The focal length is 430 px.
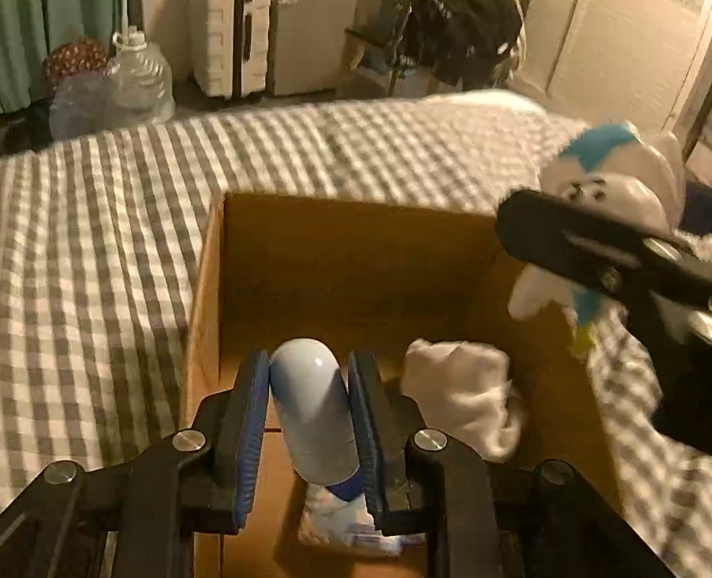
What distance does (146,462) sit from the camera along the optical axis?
0.069 m

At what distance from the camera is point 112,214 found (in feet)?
0.927

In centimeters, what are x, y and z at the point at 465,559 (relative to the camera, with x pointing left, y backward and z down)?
(-1.8, -5.5, 4.2)

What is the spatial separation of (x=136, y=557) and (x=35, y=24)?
2.242 meters

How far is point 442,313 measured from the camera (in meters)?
0.314

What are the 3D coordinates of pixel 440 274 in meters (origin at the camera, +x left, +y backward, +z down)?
(-0.056, -0.276, -0.009)

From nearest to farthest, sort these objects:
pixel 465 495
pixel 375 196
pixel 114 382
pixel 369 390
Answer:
1. pixel 465 495
2. pixel 369 390
3. pixel 114 382
4. pixel 375 196

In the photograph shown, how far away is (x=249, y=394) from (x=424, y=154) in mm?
364

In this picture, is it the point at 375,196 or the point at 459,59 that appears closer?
the point at 375,196

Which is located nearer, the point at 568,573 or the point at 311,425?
the point at 568,573

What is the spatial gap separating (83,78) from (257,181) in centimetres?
159.0

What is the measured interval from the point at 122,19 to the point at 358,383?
216.6 cm

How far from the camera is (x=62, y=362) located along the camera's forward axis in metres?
0.200

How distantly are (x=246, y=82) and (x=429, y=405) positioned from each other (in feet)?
5.925

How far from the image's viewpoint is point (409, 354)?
25.2cm

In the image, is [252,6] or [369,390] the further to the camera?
[252,6]

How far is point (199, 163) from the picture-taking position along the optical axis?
0.345 metres

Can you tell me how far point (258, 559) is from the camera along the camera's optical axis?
20.2cm

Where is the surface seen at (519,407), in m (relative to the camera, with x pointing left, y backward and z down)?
(-0.096, -0.228, 0.070)

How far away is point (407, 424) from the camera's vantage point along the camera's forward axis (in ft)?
0.305

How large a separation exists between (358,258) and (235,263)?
73 mm

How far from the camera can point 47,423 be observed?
175 millimetres

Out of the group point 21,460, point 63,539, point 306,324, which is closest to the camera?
point 63,539
